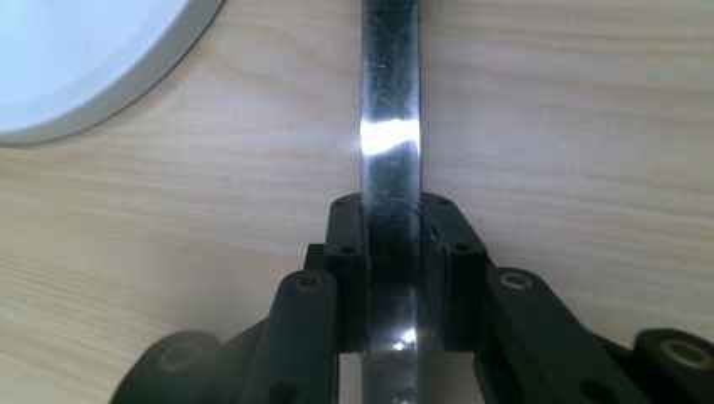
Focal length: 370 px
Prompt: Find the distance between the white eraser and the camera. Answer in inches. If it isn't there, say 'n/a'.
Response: n/a

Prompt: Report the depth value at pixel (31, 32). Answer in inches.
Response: 5.5 inches.

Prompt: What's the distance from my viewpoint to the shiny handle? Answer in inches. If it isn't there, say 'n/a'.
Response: 3.5 inches.

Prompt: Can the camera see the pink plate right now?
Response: No.

